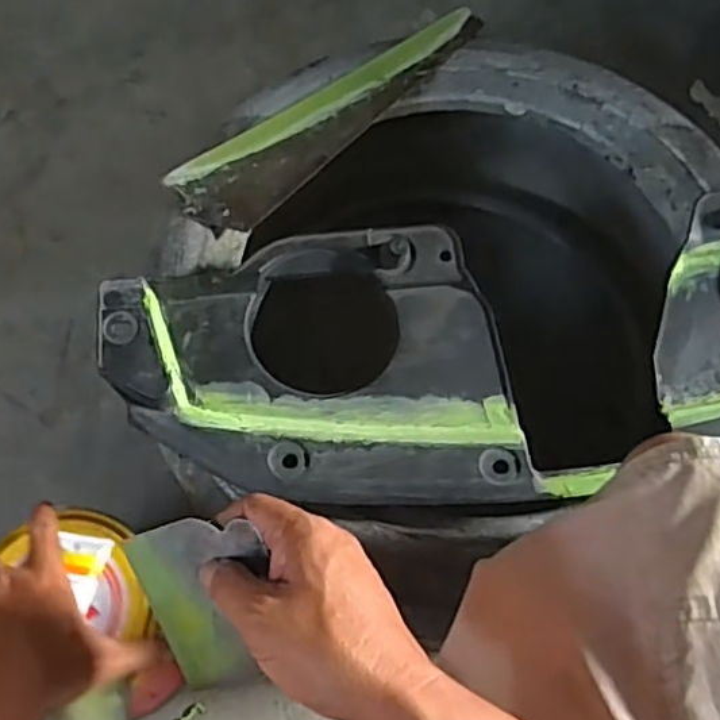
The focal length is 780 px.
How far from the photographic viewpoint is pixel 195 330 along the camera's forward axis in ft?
2.003

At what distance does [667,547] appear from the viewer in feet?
1.431

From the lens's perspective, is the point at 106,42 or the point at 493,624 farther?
the point at 106,42

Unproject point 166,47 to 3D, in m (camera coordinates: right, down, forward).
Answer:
(-0.260, -0.419, 1.048)

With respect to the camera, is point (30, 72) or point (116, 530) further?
point (30, 72)

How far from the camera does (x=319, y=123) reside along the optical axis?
0.710 m

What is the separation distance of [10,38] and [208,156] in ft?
1.724

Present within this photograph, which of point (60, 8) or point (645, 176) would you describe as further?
point (60, 8)

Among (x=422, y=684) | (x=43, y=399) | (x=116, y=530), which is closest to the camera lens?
(x=422, y=684)

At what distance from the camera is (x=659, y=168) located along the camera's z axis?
730mm

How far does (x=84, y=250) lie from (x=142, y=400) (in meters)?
0.381

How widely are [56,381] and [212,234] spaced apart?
288 millimetres

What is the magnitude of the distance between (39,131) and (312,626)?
2.642ft

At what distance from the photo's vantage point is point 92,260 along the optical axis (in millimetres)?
878

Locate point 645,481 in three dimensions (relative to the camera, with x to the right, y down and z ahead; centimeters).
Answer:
(16.7, 7.2, 46.7)

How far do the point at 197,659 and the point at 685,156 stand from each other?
0.593 meters

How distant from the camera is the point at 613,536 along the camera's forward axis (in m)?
0.455

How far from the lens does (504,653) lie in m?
0.458

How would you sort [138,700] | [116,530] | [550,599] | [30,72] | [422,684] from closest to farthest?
1. [422,684]
2. [550,599]
3. [116,530]
4. [138,700]
5. [30,72]

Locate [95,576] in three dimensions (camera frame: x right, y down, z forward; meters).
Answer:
(-0.196, 0.160, 0.568)

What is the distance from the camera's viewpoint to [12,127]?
0.951 metres

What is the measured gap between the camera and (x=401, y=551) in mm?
560

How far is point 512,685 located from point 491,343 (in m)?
0.276
